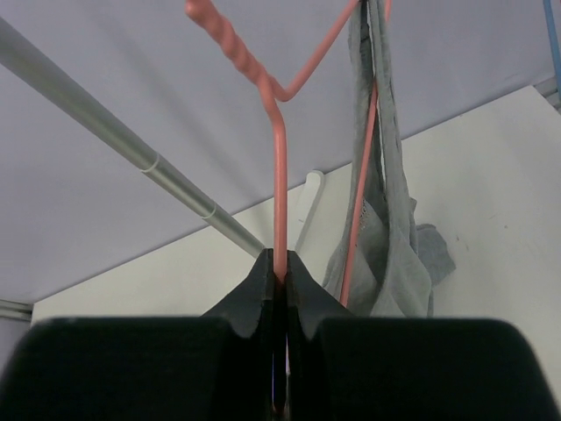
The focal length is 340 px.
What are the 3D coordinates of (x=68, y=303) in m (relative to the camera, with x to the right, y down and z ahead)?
(-0.474, 0.195, 0.748)

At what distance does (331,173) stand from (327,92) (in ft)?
0.61

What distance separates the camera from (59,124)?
418mm

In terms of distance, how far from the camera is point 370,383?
0.03 metres

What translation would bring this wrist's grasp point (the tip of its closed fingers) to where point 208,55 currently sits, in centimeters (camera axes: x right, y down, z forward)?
(-8.6, -20.3, 24.5)

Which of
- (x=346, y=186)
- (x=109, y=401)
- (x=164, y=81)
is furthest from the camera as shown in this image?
(x=346, y=186)

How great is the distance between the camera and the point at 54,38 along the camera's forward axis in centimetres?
33.8

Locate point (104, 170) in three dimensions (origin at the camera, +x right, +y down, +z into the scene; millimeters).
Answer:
(-263, -64, 501)

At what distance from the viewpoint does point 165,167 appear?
0.30 meters

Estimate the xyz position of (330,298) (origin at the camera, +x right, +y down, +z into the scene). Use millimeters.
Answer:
(12, 23, 92)

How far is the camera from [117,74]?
38.5 centimetres

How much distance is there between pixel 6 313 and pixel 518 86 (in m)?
1.12

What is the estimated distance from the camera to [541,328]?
431 millimetres

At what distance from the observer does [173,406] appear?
0.094 feet

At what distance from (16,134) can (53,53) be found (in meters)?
0.13

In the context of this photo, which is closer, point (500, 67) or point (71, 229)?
point (500, 67)

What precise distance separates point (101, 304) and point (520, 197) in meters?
0.79

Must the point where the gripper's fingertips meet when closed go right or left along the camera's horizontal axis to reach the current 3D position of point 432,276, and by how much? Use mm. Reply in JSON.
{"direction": "right", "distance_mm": 214}

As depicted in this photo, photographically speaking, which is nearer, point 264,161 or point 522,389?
point 522,389

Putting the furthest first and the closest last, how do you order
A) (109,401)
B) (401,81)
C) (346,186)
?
(346,186) → (401,81) → (109,401)

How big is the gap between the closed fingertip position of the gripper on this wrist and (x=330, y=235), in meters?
0.45

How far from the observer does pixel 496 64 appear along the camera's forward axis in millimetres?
526

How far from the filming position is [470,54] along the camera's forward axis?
49.4cm

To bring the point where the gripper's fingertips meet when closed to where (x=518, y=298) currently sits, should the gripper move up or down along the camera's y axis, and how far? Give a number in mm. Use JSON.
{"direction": "down", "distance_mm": 93}

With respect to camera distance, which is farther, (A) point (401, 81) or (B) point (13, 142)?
(A) point (401, 81)

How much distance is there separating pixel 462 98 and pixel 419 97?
9.1cm

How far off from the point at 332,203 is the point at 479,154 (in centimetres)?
25.2
